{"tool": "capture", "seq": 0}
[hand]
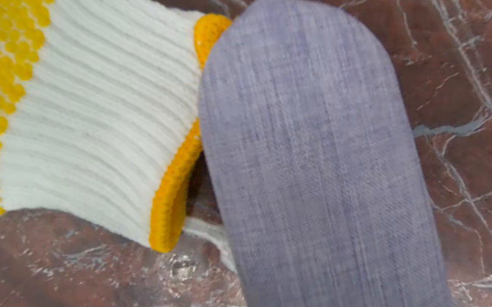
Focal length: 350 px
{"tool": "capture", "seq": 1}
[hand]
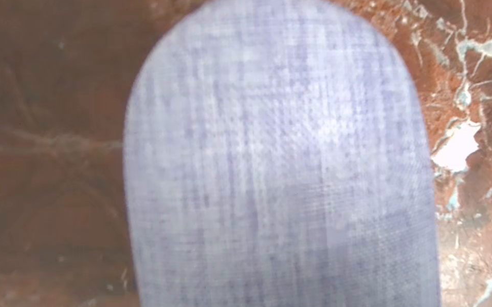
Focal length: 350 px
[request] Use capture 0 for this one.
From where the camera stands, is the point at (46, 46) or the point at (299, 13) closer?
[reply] The point at (299, 13)
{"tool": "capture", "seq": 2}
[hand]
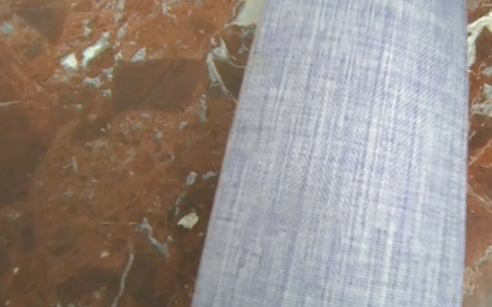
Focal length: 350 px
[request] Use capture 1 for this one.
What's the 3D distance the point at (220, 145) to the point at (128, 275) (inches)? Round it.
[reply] ~3 inches
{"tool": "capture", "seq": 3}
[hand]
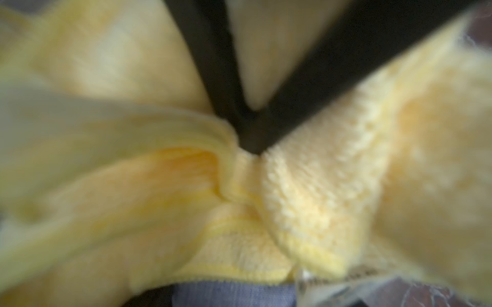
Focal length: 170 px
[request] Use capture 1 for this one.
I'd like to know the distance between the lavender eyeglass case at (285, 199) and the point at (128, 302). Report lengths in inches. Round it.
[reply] ~3 inches
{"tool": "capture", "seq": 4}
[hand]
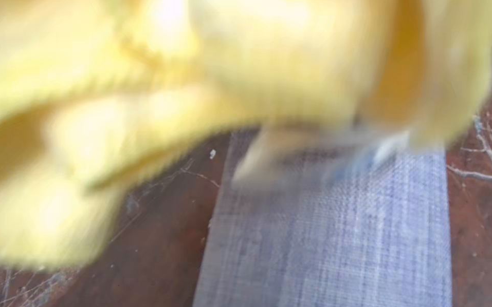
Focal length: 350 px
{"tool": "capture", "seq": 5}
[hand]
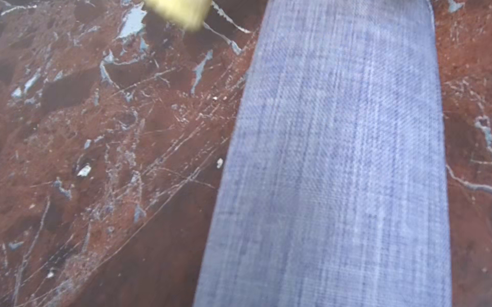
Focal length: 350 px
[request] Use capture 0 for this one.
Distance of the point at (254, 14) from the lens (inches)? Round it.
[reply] ~4 inches
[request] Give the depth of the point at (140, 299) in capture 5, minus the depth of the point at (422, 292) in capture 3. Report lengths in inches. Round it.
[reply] 2 inches
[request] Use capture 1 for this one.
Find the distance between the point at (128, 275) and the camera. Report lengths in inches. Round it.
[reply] ~5 inches
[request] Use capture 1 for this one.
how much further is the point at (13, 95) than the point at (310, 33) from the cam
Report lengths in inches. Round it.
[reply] ~2 inches
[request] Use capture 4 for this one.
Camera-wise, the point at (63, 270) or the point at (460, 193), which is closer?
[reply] The point at (460, 193)
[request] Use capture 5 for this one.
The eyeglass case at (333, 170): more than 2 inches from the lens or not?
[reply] Yes
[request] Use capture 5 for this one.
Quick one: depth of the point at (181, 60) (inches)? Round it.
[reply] ~7 inches
